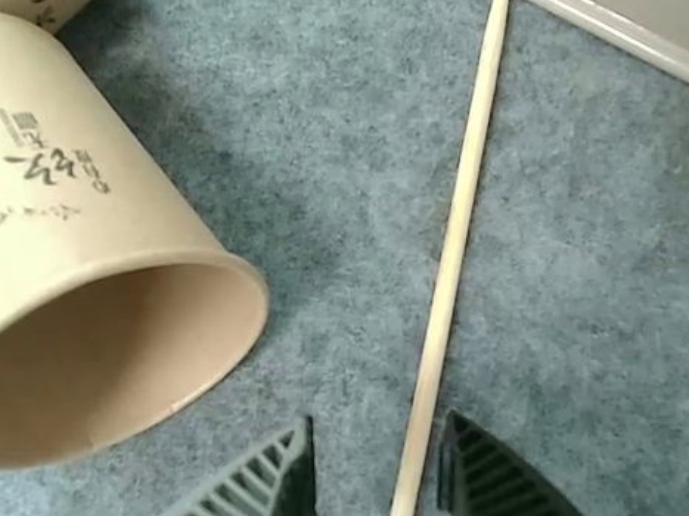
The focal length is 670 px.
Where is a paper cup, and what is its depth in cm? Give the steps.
Pixel: (83, 305)
Opposite edges: (92, 84), (92, 450)
Span in the image = 450 - 84 = 366 px
Physical span: about 7.8 cm
Distance from the camera = focal length * physical span / span in the image = 670 * 7.8 / 366 = 14.3 cm
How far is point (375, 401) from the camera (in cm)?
15.3
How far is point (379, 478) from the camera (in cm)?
15.2
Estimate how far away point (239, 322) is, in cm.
14.8
